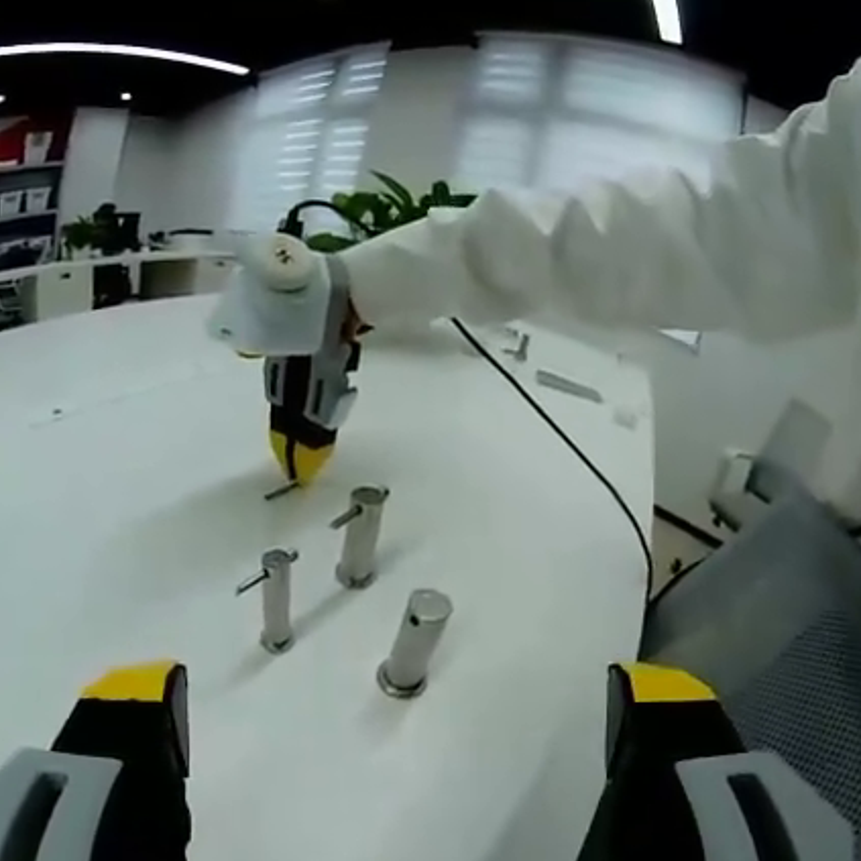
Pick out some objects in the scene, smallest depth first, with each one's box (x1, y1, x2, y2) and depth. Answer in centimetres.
metal cylinder: [377, 588, 452, 698]; 20.1 cm
metal cylinder: [332, 486, 389, 588]; 26.5 cm
green potted plant: [283, 171, 476, 252]; 78.0 cm

